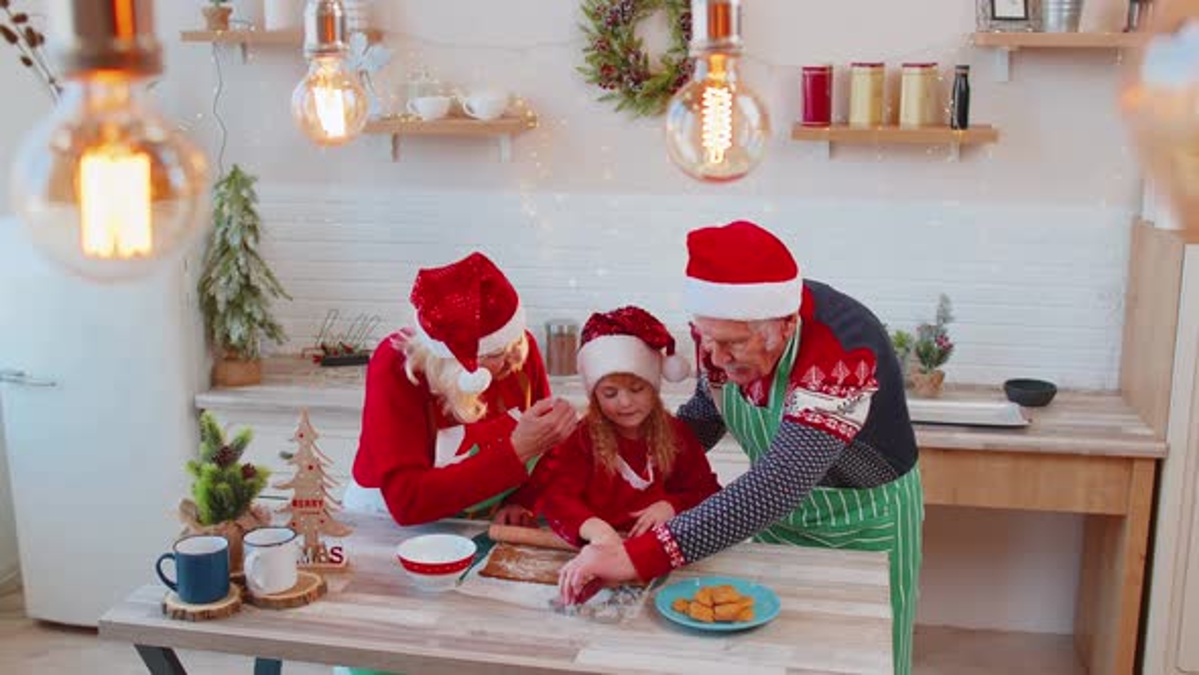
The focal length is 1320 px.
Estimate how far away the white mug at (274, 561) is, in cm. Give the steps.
Edge pixels: (270, 525), (270, 595)
Physical span ≈ 13.4 cm
Apparent span = 595 − 525 = 70 px
Distance = focal length × physical span ÷ apparent span = 1320 × 13.4 ÷ 70 = 252.7 cm
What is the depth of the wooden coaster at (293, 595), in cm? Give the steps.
Edge pixels: (250, 604), (323, 577)
Physical span ≈ 14.9 cm
Apparent span = √((323 − 250)² + (604 − 577)²) = 78 px
Distance = focal length × physical span ÷ apparent span = 1320 × 14.9 ÷ 78 = 252.2 cm
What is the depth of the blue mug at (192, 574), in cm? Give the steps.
Edge pixels: (155, 570), (230, 570)
Physical span ≈ 14.1 cm
Apparent span = 230 − 155 = 75 px
Distance = focal length × physical span ÷ apparent span = 1320 × 14.1 ÷ 75 = 248.2 cm
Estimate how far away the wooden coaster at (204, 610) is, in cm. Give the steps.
Edge pixels: (162, 609), (242, 598)
Physical span ≈ 15.2 cm
Apparent span = √((242 − 162)² + (609 − 598)²) = 81 px
Distance = focal length × physical span ÷ apparent span = 1320 × 15.2 ÷ 81 = 247.7 cm
